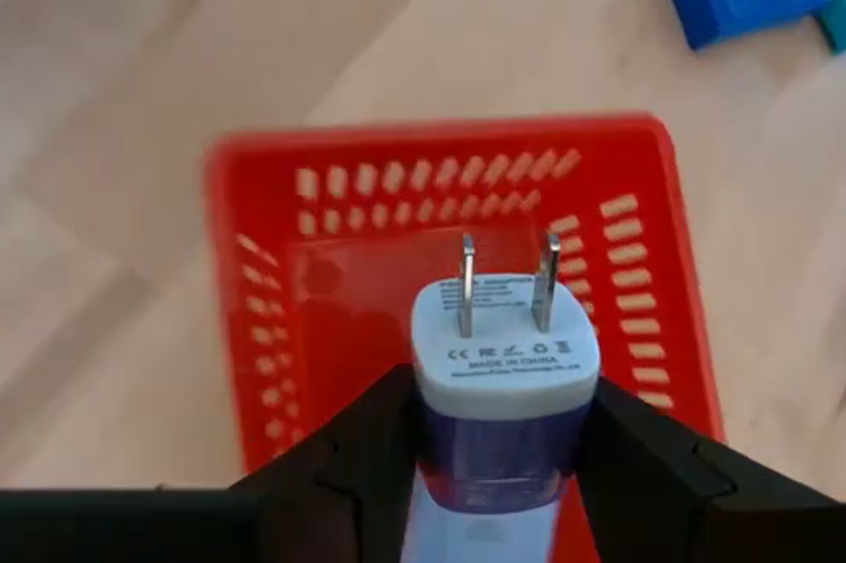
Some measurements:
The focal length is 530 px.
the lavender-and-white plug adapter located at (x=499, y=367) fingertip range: 0.030 m.
